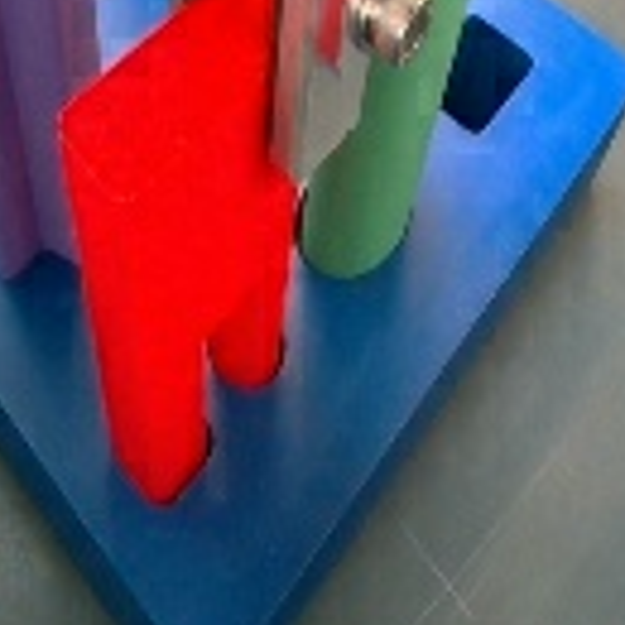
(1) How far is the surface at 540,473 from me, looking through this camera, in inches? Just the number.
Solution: 10.6
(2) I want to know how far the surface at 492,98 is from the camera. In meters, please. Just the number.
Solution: 0.303
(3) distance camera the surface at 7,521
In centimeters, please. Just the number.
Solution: 23.3
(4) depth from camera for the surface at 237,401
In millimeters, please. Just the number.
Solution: 207
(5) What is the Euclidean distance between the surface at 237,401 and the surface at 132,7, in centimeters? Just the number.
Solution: 12.9
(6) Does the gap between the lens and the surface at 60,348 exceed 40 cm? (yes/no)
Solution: no
